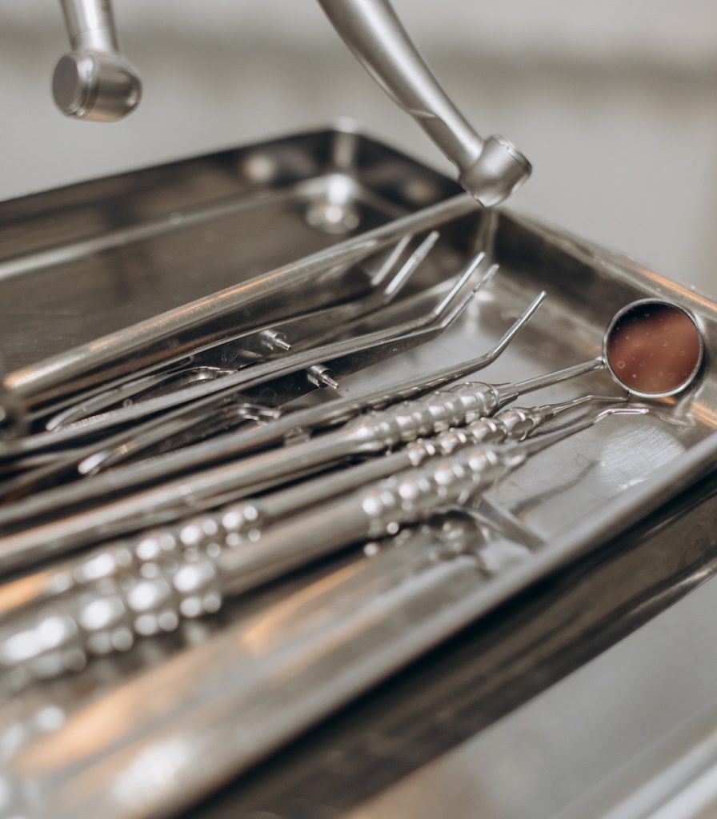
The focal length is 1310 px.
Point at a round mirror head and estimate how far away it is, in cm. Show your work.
Position in the image: (653, 348)
Edges: (610, 325), (696, 372)
Size in the image = sqrt((696 - 610)^2 + (372 - 325)^2) = 98 px
Physical size ≈ 2.3 cm
Distance = focal length * physical size / size in the image = 1310 * 2.3 / 98 = 30.7 cm
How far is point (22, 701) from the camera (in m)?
0.23
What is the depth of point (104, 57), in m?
0.29
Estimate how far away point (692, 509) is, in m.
0.27
